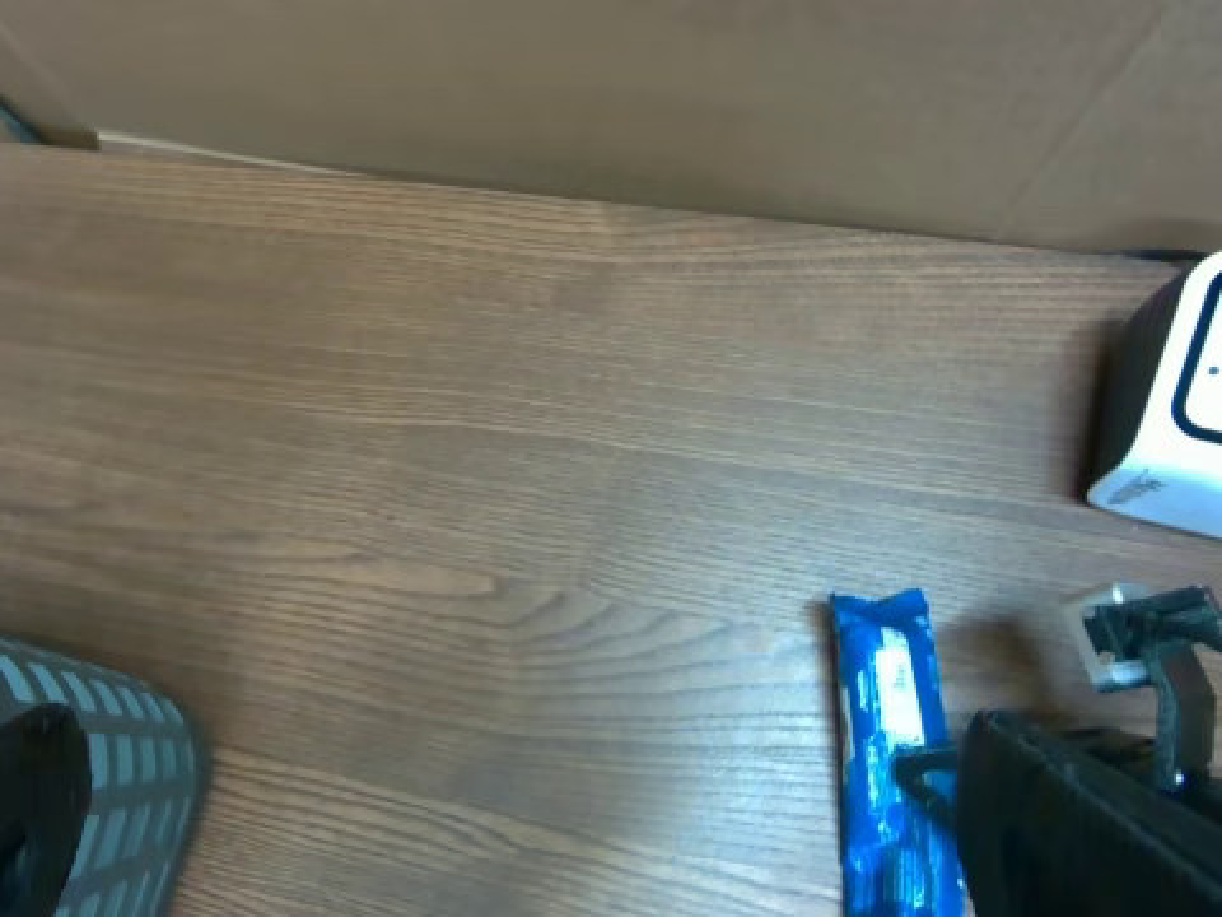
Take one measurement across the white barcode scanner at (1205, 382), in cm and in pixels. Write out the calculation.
Real size ≈ 13.9 cm
Opposite edges: (1205, 261), (1205, 533)
Apparent size = 533 − 261 = 272 px
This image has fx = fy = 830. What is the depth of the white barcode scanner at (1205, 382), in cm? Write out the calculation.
Depth = focal length × real size ÷ apparent size = 830 × 13.9 ÷ 272 = 42.4 cm
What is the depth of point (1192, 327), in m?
0.39
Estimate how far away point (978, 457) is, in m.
0.47
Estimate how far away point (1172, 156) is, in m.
0.42
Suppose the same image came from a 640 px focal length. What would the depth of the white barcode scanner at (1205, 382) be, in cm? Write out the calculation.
Depth = focal length × real size ÷ apparent size = 640 × 13.9 ÷ 272 = 32.7 cm
